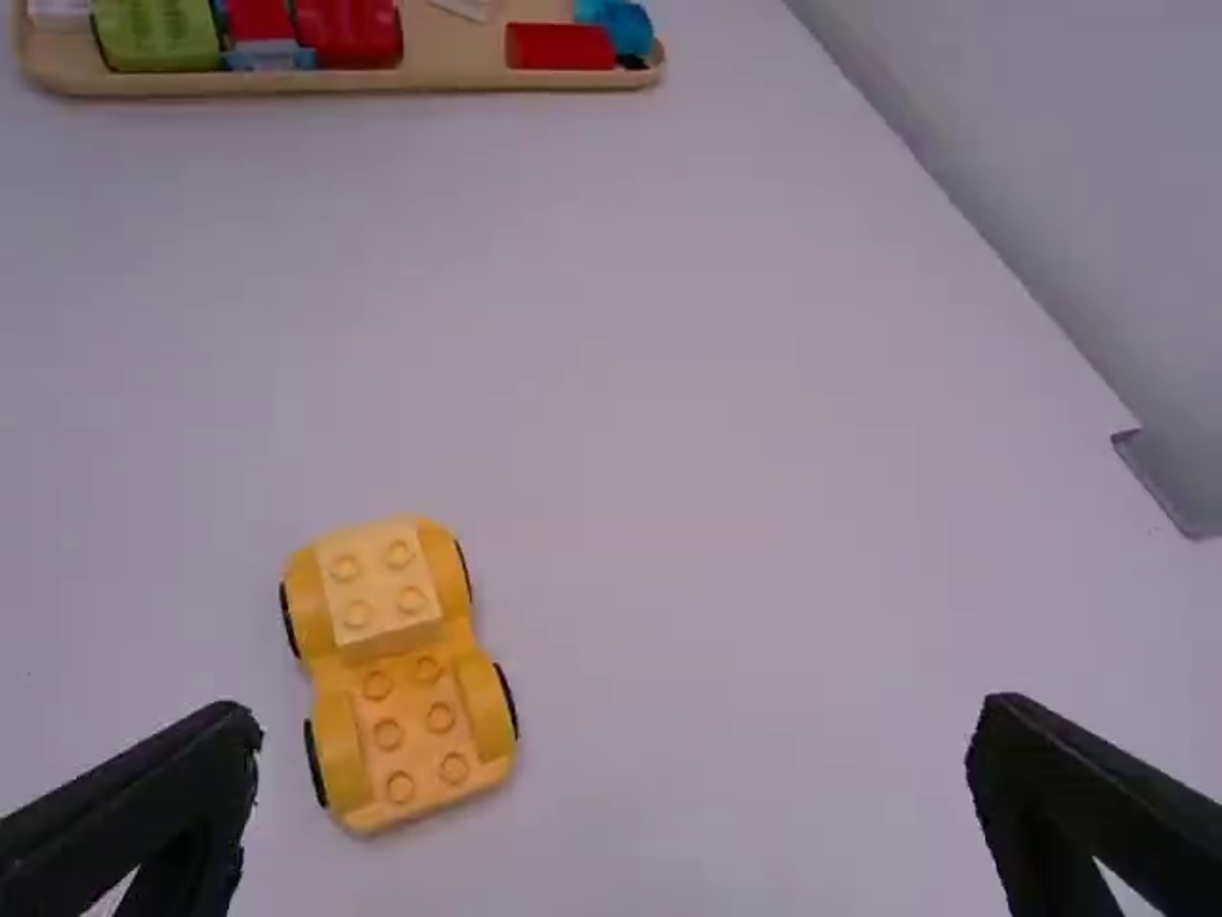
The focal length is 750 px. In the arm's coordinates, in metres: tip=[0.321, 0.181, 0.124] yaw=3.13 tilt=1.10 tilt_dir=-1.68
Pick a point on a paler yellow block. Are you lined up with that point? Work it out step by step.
Paler yellow block: at (413, 725)
Where the gripper would land if lowered vertically: (515, 901)
Offset right in the image ≈ -0.037 m
Offset up in the image ≈ 0.045 m
Image right, in the arm's axes = (cos(yaw), sin(yaw)) = (cos(3.13), sin(3.13)) = (-1.000, 0.012)
Image up, in the arm's axes = (-sin(yaw), cos(yaw)) = (-0.012, -1.000)
Move = offset right * image right + offset up * image up = -0.037 * (-1.000, 0.012) + 0.045 * (-0.012, -1.000) = (0.036, -0.045) m
New position = tip + move = (0.321, 0.181) + (0.036, -0.045) = (0.357, 0.136) m
Length of the move = sqrt(0.036^2 + (-0.045)^2) = 0.058 m
Lined up (within 0.02 m)? 0.058 >= 0.02, so no
